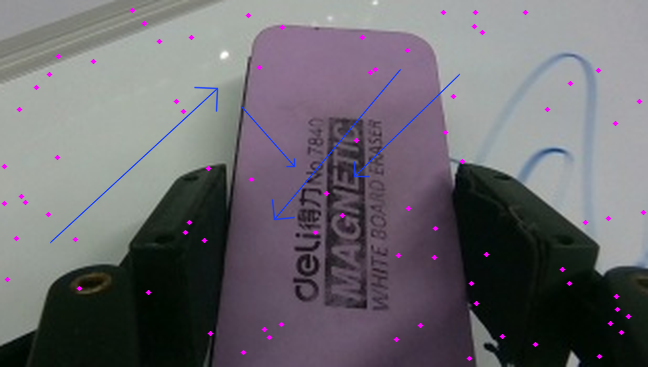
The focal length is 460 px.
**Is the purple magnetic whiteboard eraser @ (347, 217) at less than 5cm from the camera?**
No.

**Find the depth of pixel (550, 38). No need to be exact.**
17cm.

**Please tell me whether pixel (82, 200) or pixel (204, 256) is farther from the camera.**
Pixel (82, 200).

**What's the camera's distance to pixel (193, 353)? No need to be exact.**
7cm.

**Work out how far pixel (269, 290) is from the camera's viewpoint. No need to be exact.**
8cm.

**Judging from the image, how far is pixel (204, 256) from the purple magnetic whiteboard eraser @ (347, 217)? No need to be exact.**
3cm.

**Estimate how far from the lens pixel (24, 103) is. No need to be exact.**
14cm.

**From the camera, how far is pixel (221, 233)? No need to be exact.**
9cm.

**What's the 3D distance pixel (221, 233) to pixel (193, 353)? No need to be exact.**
2cm.

